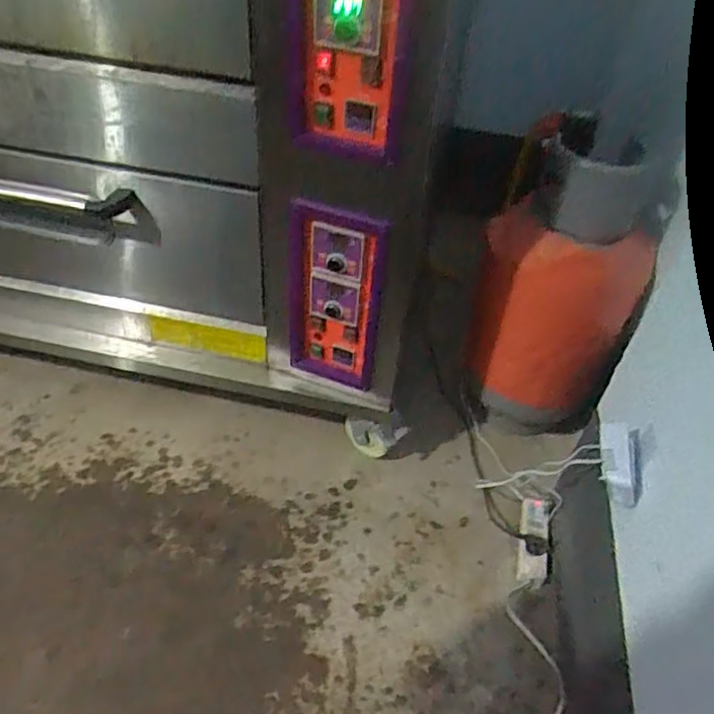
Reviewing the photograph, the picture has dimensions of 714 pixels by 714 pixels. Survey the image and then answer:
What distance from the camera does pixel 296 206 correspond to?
1.08 metres

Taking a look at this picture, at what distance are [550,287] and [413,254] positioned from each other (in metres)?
0.31

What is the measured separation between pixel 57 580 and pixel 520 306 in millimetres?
1067

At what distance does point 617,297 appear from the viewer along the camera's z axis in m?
1.25

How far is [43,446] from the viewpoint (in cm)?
143.5

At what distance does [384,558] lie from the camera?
128.2 cm

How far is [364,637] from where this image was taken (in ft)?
3.80

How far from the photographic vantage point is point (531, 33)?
1.39 metres

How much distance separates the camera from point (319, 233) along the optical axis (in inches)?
43.11

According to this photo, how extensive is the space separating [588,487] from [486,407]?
1.065 feet

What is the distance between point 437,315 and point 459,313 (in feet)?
0.17

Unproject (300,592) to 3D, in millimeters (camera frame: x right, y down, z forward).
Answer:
(-108, 453, 1214)

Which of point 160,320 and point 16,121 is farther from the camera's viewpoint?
point 160,320

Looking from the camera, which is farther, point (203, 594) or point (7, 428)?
point (7, 428)

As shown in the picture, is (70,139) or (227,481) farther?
(227,481)

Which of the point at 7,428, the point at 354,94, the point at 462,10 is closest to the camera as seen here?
the point at 354,94

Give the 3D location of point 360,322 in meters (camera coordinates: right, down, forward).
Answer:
(0.007, -0.066, 1.199)

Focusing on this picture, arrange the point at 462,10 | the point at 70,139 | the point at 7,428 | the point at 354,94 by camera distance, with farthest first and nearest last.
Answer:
1. the point at 7,428
2. the point at 462,10
3. the point at 70,139
4. the point at 354,94

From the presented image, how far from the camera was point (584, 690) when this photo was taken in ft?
3.49

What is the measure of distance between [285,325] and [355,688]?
68.8 cm

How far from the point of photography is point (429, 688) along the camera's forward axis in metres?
1.10

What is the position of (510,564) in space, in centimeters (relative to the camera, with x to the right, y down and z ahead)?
(30.7, 41.4, 126.2)

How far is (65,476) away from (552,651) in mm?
1065
